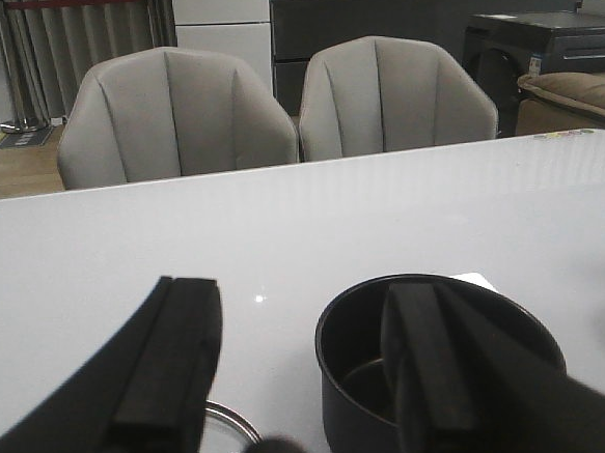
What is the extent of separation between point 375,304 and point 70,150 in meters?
0.74

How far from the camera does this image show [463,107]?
119.2 centimetres

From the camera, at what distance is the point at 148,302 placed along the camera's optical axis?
0.328ft

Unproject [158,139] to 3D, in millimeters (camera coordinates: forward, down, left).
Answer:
(1111, -192, 317)

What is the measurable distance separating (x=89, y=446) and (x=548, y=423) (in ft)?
0.19

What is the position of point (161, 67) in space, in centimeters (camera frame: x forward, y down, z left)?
(110.2, -34.8, 31.0)

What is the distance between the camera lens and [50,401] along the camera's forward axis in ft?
0.24

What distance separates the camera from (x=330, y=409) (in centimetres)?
36.7

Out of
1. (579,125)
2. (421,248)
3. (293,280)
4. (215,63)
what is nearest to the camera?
(293,280)

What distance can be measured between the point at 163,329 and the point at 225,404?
0.37m

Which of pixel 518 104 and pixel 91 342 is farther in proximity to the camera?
pixel 518 104

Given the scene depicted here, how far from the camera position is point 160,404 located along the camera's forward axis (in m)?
0.08

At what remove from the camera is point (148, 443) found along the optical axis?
0.07 meters

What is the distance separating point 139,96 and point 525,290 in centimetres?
85.4

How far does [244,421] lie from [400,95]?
988 mm

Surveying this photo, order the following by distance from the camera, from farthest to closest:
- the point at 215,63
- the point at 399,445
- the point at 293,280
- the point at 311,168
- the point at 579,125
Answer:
the point at 579,125, the point at 215,63, the point at 311,168, the point at 293,280, the point at 399,445

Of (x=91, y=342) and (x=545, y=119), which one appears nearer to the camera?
(x=91, y=342)

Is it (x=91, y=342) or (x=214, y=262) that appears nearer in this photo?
(x=91, y=342)

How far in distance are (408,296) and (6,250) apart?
694 mm

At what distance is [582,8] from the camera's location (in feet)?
7.44

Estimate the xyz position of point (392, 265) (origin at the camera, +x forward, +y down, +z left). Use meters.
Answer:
(0.619, 0.047, -0.109)

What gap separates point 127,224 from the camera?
0.72 meters

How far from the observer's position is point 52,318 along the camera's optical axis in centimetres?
54.6
